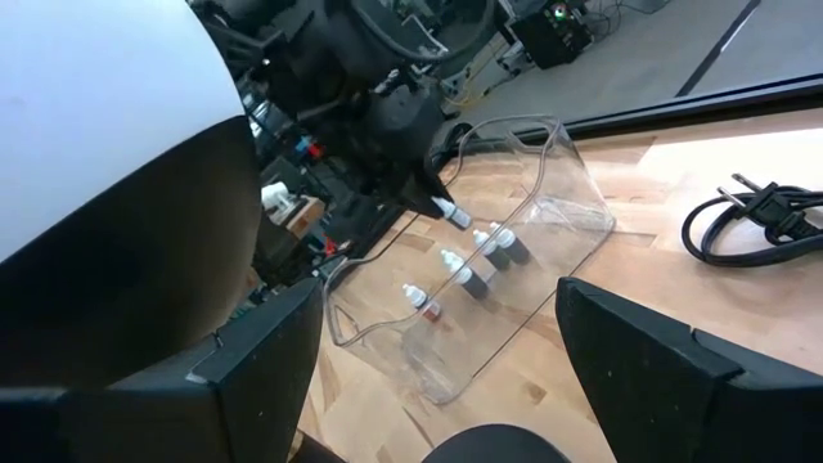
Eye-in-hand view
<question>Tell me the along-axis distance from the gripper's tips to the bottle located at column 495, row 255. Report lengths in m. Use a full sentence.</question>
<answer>The remaining forward travel before the fingers are even with the bottle located at column 495, row 255 is 0.284 m.</answer>
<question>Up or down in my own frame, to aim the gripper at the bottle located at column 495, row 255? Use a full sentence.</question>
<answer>In the gripper's frame, the vertical direction toward the bottle located at column 495, row 255 is down.</answer>
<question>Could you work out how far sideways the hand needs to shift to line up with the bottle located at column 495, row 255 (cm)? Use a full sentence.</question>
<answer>The arm's lateral step to align the jaws with the bottle located at column 495, row 255 is 7.3 cm to the right.</answer>
